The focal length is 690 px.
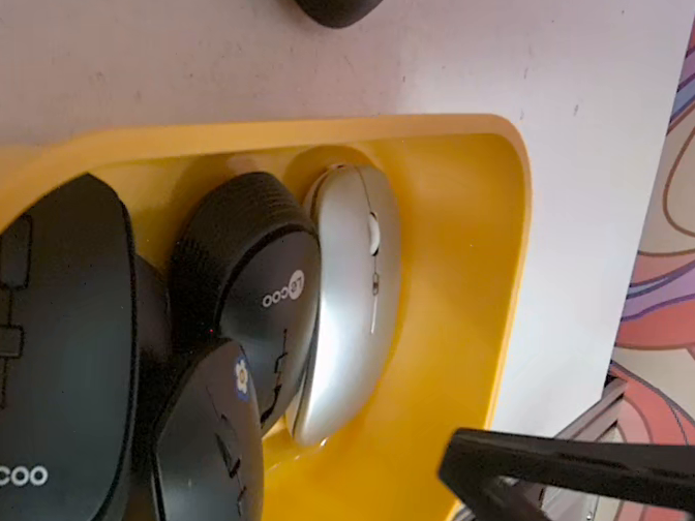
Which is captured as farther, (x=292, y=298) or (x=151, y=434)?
(x=292, y=298)

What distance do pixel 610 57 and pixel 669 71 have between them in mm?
132

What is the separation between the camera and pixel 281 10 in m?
0.244

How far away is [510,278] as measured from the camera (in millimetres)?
296

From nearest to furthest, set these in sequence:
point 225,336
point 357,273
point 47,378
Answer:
point 47,378, point 225,336, point 357,273

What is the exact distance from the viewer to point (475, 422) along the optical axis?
0.308 m

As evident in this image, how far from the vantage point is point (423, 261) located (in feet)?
1.028

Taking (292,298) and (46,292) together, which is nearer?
(46,292)

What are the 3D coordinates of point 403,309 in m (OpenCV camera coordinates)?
(0.022, 0.021, 0.322)

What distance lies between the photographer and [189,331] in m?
0.207

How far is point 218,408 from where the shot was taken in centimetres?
18.6

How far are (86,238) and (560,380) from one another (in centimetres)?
51.2

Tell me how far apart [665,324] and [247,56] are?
0.619 m

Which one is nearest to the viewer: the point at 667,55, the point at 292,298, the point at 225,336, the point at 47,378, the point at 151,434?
the point at 47,378

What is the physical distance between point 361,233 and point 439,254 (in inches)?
1.95

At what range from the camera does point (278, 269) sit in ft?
0.725

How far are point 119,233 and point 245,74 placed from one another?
0.099 metres

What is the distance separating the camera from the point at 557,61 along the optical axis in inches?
17.41

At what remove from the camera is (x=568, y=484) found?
0.680 feet

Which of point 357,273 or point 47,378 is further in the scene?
point 357,273

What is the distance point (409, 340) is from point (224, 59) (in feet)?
0.491

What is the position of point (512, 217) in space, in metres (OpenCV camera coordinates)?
(0.058, -0.014, 0.286)

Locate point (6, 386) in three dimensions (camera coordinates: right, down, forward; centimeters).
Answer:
(-6.9, 2.4, 12.9)
